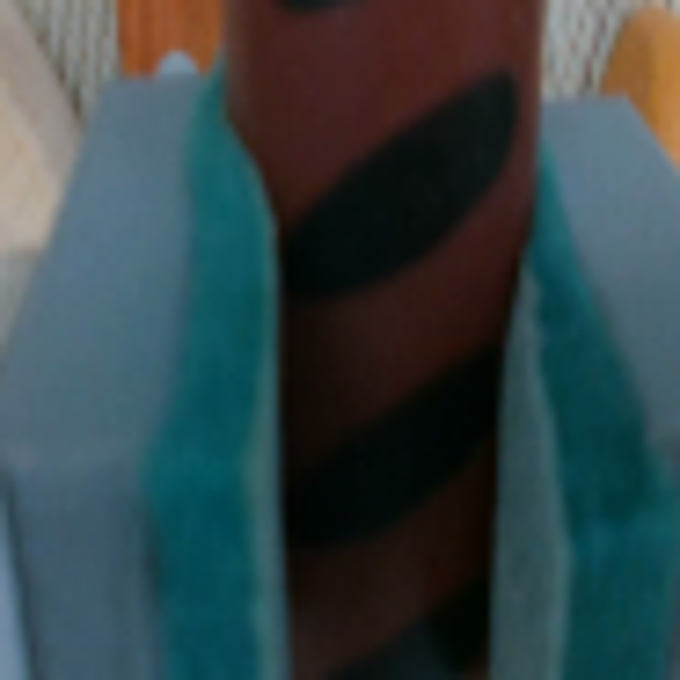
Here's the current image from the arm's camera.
If you measured from the camera, would point (x=84, y=76) or point (x=288, y=383) be closer? point (x=288, y=383)
If you measured from the camera, would point (x=318, y=603) or point (x=25, y=106) be closer? point (x=318, y=603)
Point (x=449, y=266) — depth? [cm] No need to be exact. Digits only. 7
the depth at point (x=464, y=18)? [cm] No need to be exact. Digits only. 6
How far does the camera sit from point (x=288, y=244)? [cm] No need to be exact. Digits only. 7
Between point (x=318, y=603) and point (x=25, y=106), what's the distance? [cm] No need to be exact. Digits only. 7
